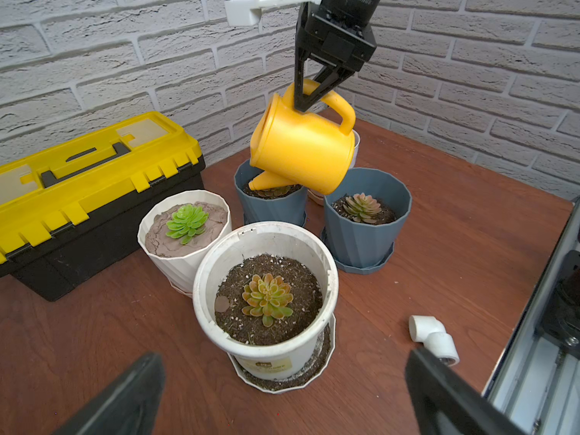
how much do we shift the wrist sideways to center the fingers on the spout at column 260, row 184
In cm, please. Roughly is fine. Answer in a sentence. With respect to the gripper tips, the lateral displacement of the spout at column 260, row 184 is 4 centimetres to the left.
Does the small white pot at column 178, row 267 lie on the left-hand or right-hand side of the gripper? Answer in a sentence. To line up with the small white pot at column 178, row 267, the gripper must shift left.
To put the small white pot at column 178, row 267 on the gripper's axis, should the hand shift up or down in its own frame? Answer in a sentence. In the gripper's frame, the vertical direction toward the small white pot at column 178, row 267 is down.
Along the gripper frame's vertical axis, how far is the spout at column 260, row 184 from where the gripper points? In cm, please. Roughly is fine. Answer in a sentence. For the arm to point straight at the spout at column 260, row 184, its up/down shift in the end effector's frame is 6 centimetres down.
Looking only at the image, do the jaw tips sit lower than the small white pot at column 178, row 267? Yes.
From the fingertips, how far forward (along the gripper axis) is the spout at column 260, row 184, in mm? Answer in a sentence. Along where the gripper points, the separation between its tips and the spout at column 260, row 184 is 312 millimetres.
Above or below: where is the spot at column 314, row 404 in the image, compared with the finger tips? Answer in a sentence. The spot at column 314, row 404 appears below the finger tips in the image.
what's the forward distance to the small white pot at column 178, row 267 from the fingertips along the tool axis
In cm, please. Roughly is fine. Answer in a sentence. Projected onto the approach axis, the distance from the fingertips to the small white pot at column 178, row 267 comes to 23 centimetres.
